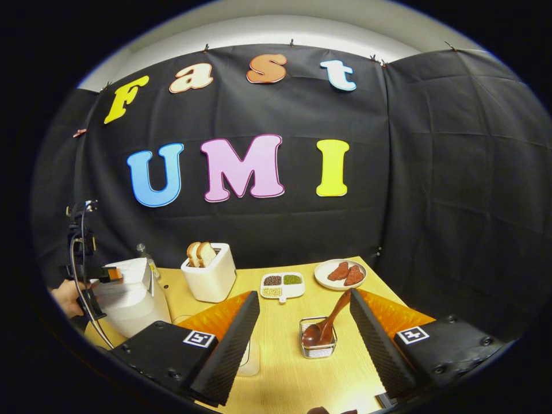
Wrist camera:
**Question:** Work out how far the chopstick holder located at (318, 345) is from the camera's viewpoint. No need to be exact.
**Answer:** 27 centimeters.

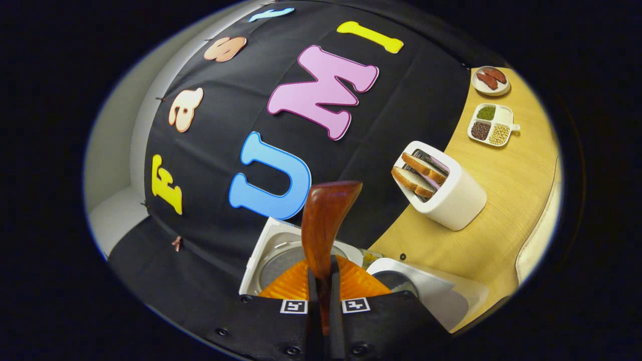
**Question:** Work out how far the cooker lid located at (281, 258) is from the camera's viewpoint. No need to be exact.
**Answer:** 24 centimeters.

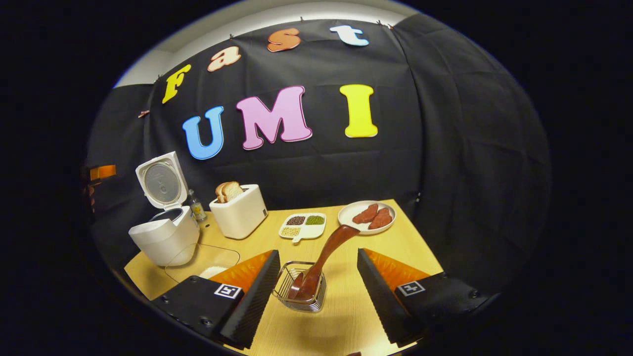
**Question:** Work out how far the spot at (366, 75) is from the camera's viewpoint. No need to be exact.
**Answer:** 59 centimeters.

